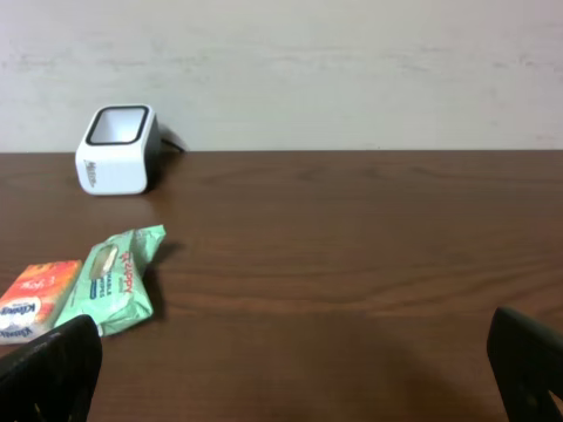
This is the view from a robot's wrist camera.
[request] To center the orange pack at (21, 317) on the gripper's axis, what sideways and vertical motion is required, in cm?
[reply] Left by 19.9 centimetres / down by 11.8 centimetres
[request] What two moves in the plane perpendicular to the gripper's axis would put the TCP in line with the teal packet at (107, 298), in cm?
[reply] Left by 13.9 centimetres / down by 11.1 centimetres
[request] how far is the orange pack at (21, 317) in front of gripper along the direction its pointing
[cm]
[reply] 14.9 centimetres
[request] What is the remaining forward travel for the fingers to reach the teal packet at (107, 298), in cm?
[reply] 16.2 centimetres
